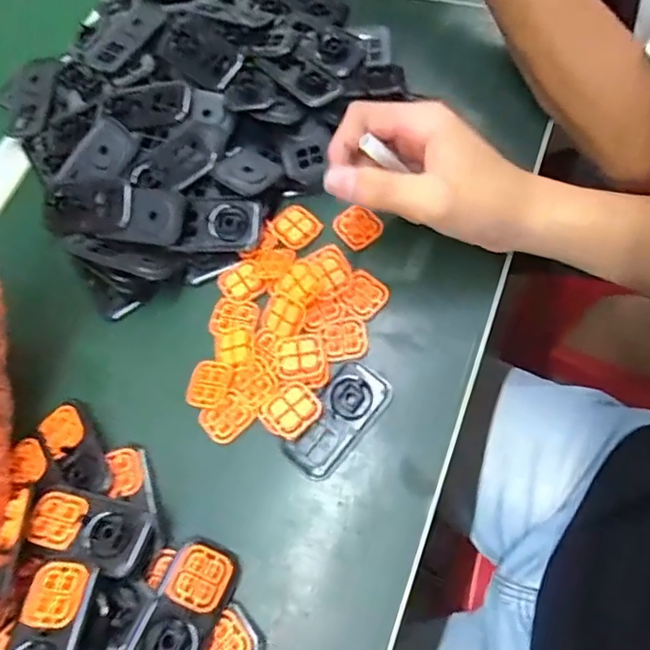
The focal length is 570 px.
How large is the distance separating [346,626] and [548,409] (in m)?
0.26

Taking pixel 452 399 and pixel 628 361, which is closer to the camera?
pixel 452 399

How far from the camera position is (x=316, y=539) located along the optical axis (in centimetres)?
33.8

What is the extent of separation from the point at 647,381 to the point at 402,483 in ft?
2.72

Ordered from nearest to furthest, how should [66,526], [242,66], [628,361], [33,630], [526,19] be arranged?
[33,630], [66,526], [526,19], [242,66], [628,361]

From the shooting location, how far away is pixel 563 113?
0.41 metres

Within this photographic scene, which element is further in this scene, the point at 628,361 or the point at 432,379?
the point at 628,361

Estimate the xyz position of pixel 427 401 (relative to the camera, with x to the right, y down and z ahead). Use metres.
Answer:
(0.066, 0.049, 0.363)

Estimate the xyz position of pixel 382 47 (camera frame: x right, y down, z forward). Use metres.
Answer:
(0.047, -0.229, 0.467)

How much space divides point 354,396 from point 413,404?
38mm

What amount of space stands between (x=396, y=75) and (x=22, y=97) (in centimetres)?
31.6

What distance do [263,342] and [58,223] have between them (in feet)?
0.62

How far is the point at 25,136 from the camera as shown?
477 mm

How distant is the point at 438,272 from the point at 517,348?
2.313 feet

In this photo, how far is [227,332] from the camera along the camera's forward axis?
0.39 meters

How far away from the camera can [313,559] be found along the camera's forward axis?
33.4 cm

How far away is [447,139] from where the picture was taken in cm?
33.6

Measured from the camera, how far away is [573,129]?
411 mm

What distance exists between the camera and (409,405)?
0.36 m

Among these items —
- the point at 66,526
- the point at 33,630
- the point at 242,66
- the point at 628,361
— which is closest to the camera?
the point at 33,630

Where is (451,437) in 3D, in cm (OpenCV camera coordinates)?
(7.9, 7.0, 35.4)

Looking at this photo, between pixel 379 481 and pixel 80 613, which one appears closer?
pixel 80 613

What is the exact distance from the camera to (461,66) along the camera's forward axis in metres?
0.47
